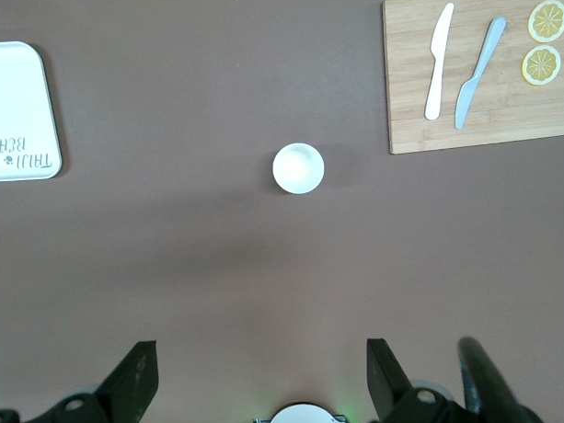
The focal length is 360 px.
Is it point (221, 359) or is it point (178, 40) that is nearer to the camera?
point (178, 40)

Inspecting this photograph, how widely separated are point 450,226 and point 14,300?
82.8 centimetres

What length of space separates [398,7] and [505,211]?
38.9 centimetres

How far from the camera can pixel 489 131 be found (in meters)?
0.588

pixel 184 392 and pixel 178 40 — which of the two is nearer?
pixel 178 40

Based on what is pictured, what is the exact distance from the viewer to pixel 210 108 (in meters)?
0.597

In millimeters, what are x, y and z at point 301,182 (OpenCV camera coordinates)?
(31, -46, 569)

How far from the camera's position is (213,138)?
1.993 feet

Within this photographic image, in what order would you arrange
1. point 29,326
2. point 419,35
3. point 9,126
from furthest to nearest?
point 29,326
point 9,126
point 419,35

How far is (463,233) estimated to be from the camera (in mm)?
633

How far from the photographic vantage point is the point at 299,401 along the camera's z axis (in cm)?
71.4

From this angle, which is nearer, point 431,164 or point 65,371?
point 431,164

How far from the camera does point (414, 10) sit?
552 millimetres

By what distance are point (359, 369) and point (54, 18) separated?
0.817 meters

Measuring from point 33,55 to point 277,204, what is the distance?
46.3cm

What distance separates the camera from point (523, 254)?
0.639 meters

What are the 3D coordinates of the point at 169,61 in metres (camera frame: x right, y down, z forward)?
(-0.183, -0.245, 0.582)

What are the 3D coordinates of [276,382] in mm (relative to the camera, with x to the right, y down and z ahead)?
(-11, 344, 706)

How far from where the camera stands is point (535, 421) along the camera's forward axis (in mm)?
91

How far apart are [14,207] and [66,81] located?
248 mm

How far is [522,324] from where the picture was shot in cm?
66.9

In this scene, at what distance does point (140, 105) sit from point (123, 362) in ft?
1.813

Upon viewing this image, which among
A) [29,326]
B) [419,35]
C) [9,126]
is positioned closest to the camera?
[419,35]
